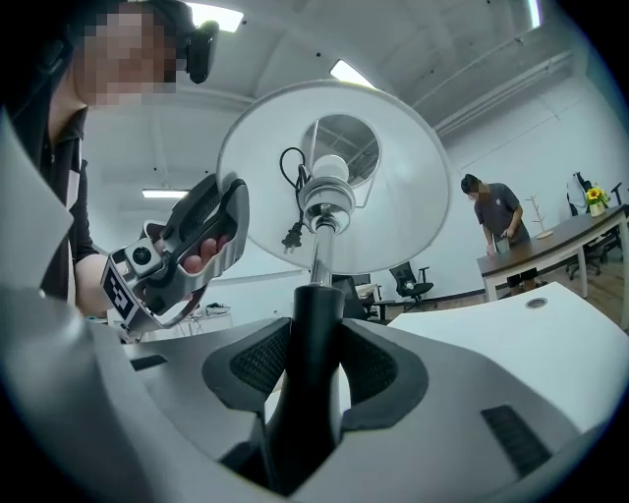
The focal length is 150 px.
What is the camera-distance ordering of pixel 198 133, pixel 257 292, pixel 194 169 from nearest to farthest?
pixel 198 133 < pixel 194 169 < pixel 257 292

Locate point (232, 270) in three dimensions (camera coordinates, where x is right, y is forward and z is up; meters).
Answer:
(-2.243, 3.559, -0.683)

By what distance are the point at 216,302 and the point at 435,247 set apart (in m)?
4.98

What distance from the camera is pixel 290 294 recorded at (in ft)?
14.40

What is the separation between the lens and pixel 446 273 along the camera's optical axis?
7.080ft

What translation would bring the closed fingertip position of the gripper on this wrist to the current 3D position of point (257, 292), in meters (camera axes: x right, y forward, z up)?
(-1.644, 3.734, -1.270)

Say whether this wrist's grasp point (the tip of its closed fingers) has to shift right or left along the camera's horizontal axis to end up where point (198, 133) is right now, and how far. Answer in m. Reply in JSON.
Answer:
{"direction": "left", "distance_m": 1.976}

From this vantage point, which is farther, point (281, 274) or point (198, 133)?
point (281, 274)

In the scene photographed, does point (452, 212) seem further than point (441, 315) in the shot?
Yes

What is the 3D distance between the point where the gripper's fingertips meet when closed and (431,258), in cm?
318.2

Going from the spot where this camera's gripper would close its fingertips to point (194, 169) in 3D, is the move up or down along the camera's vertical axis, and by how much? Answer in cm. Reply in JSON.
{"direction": "up", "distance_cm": 159.2}

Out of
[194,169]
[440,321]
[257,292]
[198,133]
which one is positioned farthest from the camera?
[257,292]

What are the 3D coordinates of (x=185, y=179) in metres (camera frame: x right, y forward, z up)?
(-2.630, 2.208, 1.310)

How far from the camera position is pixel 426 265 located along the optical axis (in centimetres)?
249.5

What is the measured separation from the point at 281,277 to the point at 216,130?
3925 mm

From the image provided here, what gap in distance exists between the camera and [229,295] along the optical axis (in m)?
3.37

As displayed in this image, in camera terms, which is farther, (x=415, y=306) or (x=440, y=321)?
(x=415, y=306)

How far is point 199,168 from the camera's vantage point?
232.7 centimetres

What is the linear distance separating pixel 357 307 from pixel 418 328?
3.786ft

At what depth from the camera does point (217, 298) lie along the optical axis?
3166 mm

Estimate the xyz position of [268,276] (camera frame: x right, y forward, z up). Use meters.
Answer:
(-1.414, 4.135, -0.925)

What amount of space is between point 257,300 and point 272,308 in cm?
50.5

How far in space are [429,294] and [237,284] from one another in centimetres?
448.8

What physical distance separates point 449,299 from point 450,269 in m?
0.57

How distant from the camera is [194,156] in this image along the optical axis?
204.4cm

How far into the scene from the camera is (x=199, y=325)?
7.734 ft

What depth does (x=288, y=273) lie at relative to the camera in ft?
14.87
